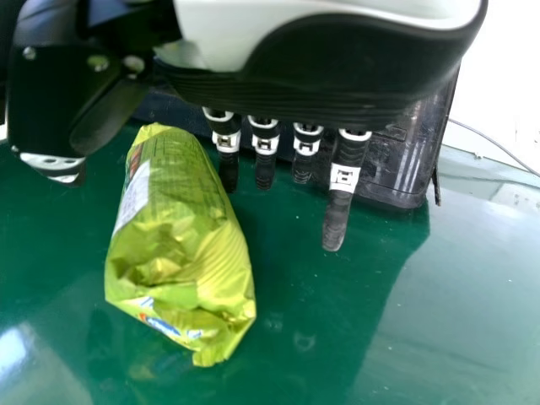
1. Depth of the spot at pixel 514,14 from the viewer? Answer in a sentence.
Its depth is about 40.8 cm.
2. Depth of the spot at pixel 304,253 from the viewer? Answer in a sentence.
Its depth is about 16.7 cm.
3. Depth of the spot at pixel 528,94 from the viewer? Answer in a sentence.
Its depth is about 44.7 cm.
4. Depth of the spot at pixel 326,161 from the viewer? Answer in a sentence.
Its depth is about 23.2 cm.
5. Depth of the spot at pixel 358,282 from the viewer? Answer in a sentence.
Its depth is about 14.8 cm.
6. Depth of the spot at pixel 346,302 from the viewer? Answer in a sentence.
Its depth is about 13.3 cm.
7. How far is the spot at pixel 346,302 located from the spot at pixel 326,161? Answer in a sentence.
The distance is about 12.1 cm.
